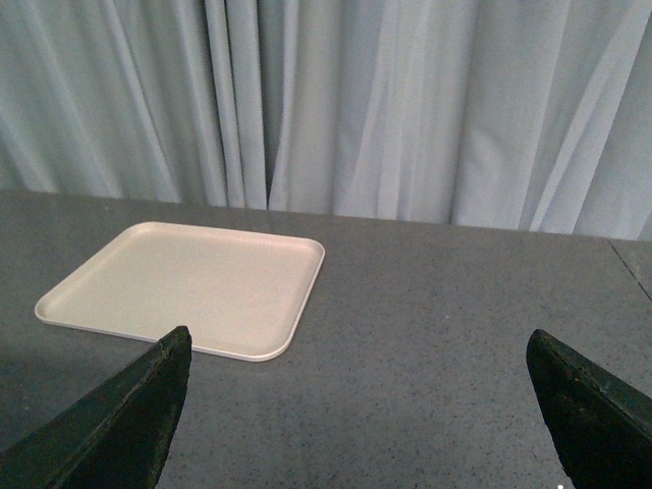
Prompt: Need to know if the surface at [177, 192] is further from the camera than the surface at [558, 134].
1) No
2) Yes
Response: 2)

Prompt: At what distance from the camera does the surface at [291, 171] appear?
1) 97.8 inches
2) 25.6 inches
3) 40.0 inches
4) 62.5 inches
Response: 2)

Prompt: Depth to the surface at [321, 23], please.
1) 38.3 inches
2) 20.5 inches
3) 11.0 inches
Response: 2)

